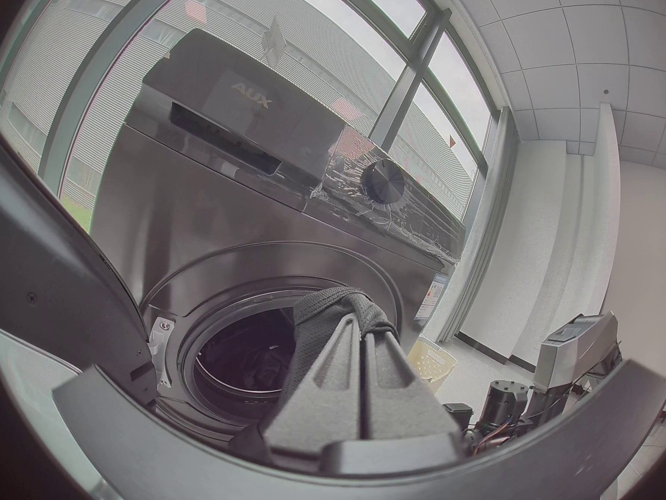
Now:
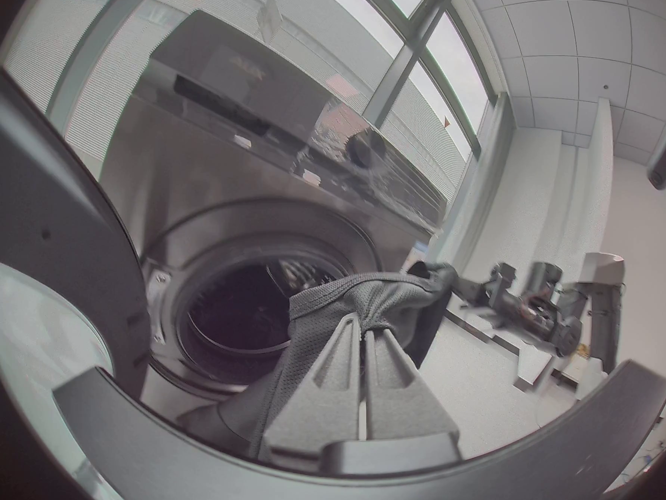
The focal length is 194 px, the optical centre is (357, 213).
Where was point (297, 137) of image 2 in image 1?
[309, 173]
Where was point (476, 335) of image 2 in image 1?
[493, 356]
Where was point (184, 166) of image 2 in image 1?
[184, 207]
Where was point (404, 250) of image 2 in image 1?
[425, 286]
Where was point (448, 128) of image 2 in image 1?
[453, 148]
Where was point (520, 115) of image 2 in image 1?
[523, 129]
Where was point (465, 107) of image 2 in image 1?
[469, 123]
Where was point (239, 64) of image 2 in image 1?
[243, 91]
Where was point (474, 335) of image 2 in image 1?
[491, 357]
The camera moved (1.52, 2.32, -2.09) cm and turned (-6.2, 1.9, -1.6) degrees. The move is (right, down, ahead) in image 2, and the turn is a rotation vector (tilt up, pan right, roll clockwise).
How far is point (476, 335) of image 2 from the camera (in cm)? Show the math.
Same point in image 1: (493, 356)
Lens distortion: too large to triangulate
Depth ≈ 181.8 cm
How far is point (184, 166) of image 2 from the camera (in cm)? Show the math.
Same point in image 1: (184, 207)
Lens distortion: too large to triangulate
Depth ≈ 15.4 cm
